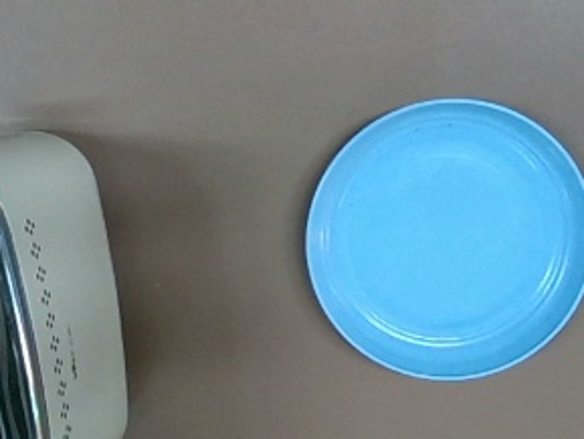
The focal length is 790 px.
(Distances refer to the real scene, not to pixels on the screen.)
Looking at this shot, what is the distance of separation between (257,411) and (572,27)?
0.357 metres

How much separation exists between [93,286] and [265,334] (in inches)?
5.45

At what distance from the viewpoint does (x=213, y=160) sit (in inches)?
21.92

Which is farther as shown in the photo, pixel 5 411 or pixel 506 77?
pixel 506 77

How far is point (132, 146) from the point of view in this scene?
1.824 ft

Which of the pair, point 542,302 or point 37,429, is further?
point 542,302

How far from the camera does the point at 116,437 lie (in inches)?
21.37

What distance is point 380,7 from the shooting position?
53.3 cm

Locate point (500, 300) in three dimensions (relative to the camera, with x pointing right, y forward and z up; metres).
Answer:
(0.148, 0.561, -0.057)

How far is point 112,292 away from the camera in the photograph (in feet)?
1.793

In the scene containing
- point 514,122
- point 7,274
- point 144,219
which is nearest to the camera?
point 7,274

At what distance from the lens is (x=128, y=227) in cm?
56.8

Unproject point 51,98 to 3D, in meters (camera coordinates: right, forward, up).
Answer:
(-0.171, 0.551, 0.086)

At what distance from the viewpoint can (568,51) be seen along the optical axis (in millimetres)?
536

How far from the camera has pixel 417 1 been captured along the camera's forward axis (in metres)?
0.532

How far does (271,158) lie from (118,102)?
0.116 m

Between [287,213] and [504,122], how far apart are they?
0.534ft

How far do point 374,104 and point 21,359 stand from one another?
0.944ft

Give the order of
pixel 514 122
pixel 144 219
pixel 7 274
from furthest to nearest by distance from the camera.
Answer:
pixel 144 219, pixel 514 122, pixel 7 274

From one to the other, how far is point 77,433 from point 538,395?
333mm

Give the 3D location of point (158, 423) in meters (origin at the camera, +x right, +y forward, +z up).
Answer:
(-0.101, 0.597, -0.154)

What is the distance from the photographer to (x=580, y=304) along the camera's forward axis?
1.876 feet

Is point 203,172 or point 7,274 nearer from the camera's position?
point 7,274
